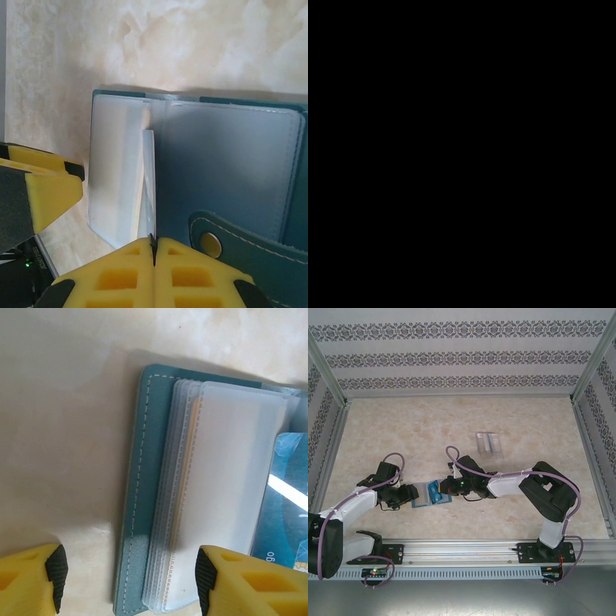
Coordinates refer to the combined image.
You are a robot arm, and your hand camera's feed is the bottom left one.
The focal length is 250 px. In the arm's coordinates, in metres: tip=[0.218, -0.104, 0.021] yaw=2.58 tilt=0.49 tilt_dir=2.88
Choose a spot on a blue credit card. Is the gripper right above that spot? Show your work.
Blue credit card: pixel (305, 507)
Where the gripper would land: (126, 550)
Offset right in the image ≈ 0.088 m
Offset up in the image ≈ 0.005 m
Image right, in the arm's axes = (cos(yaw), sin(yaw)) = (cos(2.58), sin(2.58)) = (-0.846, 0.533)
Image up, in the arm's axes = (-sin(yaw), cos(yaw)) = (-0.533, -0.846)
Move = offset right × image right + offset up × image up = 0.088 × (-0.846, 0.533) + 0.005 × (-0.533, -0.846) = (-0.077, 0.043) m
Target = tip + move = (0.218, -0.104) + (-0.077, 0.043) = (0.141, -0.061) m
Distance to move = √((-0.077)² + 0.043²) = 0.088 m
Lined up (within 0.02 m)? 0.088 ≥ 0.02, so no
